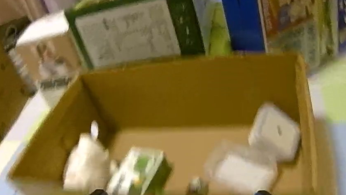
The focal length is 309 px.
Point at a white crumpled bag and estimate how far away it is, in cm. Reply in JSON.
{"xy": [87, 164], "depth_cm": 39.9}
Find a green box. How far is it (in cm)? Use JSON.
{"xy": [140, 26], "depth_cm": 43.8}
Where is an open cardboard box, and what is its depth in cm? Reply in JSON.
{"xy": [177, 84], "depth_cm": 44.2}
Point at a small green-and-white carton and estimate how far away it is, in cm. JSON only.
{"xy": [143, 173], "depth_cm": 41.7}
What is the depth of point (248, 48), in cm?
48.1
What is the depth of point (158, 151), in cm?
48.4
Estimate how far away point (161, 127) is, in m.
0.512
